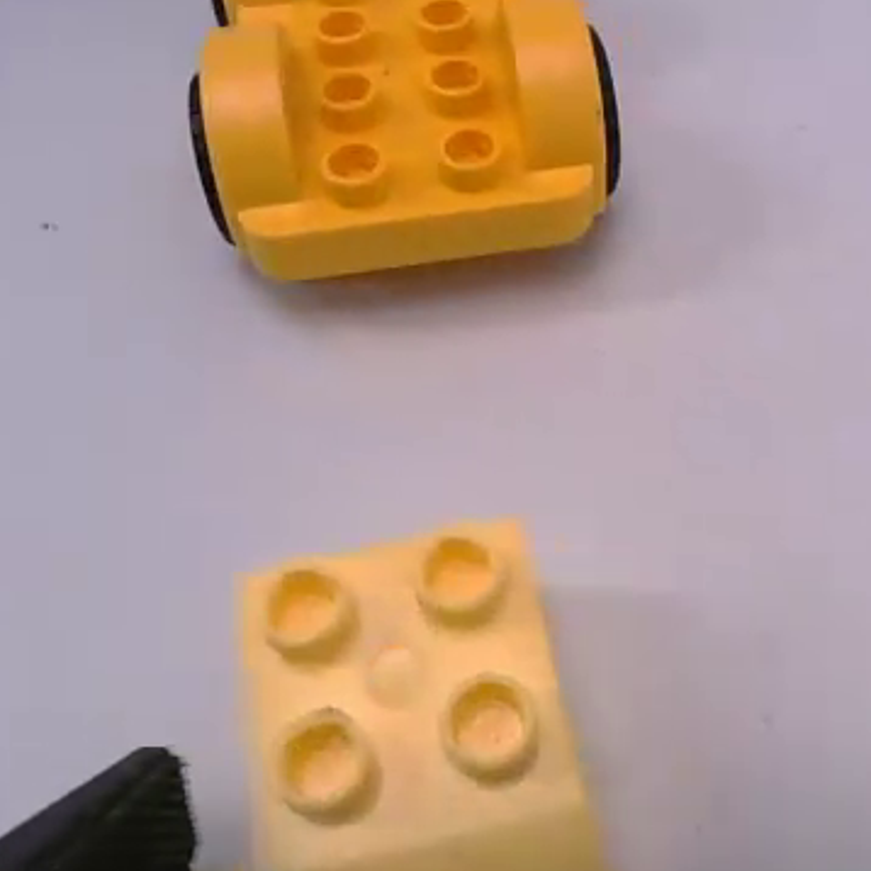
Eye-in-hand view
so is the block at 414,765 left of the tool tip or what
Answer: Yes.
